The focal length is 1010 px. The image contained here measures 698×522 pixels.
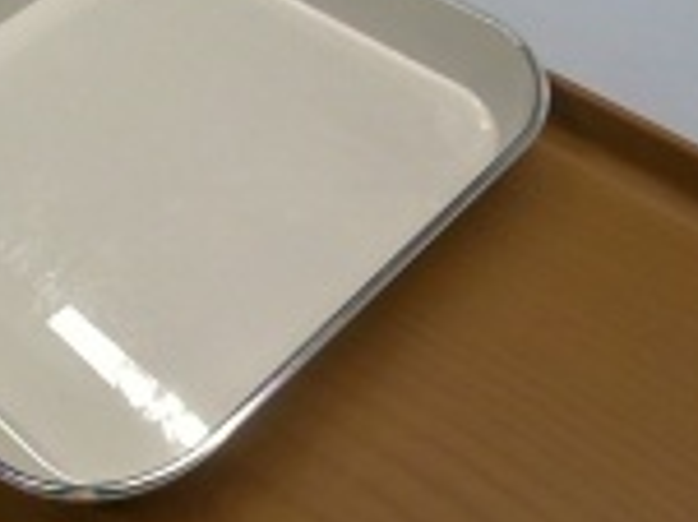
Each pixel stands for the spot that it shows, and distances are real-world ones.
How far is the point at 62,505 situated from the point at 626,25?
184 mm

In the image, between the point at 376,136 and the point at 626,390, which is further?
the point at 376,136

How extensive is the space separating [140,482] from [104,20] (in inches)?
5.66

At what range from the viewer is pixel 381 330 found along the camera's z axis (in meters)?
0.209

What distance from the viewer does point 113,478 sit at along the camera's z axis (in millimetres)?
190

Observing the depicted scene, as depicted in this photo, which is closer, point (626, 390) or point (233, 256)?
point (626, 390)

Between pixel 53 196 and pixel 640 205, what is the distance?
0.134 m

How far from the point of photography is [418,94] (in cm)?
24.9

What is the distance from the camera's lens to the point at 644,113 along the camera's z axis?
0.248 m

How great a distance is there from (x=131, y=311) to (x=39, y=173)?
0.162 feet

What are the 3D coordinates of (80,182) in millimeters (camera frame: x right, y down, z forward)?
(-64, -19, 236)

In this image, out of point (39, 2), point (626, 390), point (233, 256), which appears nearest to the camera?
point (626, 390)

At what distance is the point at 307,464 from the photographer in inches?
7.53

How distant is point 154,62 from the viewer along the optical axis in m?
0.261

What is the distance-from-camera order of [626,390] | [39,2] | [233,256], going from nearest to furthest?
[626,390], [233,256], [39,2]

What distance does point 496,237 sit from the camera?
22.2 cm

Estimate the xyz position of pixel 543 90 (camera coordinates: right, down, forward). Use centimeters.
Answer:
(4.3, -3.8, 23.0)

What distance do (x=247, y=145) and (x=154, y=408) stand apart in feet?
0.240

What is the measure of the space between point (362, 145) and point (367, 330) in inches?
2.05

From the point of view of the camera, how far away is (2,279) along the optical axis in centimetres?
21.9

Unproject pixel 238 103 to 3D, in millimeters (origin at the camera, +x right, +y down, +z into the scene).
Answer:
(-28, -39, 250)

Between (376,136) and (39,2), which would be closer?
(376,136)

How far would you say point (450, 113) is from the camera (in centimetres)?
24.4
